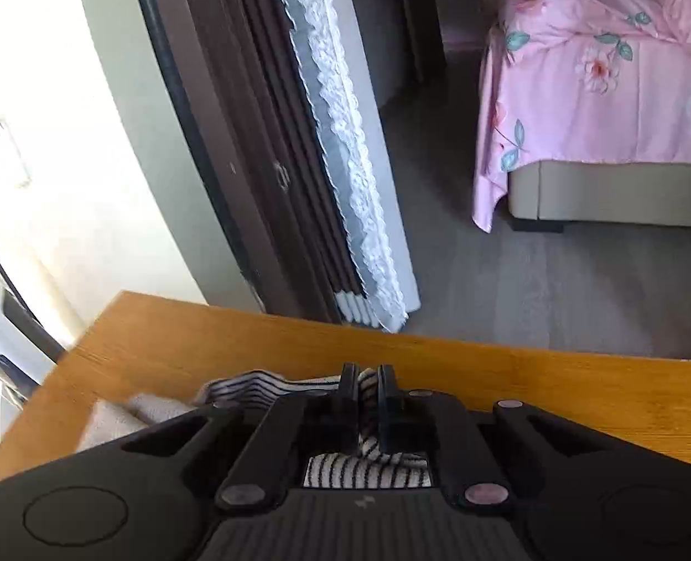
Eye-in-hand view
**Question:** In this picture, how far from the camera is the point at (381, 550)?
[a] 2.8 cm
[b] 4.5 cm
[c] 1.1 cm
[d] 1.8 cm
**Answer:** b

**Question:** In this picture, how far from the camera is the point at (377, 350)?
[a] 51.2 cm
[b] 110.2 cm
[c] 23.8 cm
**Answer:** c

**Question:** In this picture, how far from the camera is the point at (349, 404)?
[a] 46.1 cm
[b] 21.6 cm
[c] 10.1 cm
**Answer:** c

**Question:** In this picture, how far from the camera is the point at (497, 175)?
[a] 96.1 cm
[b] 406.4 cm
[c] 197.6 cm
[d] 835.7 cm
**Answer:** a

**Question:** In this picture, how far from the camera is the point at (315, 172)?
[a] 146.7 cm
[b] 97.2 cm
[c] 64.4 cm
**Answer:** c

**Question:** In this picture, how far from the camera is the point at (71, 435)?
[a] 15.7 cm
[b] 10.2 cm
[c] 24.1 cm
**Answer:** c

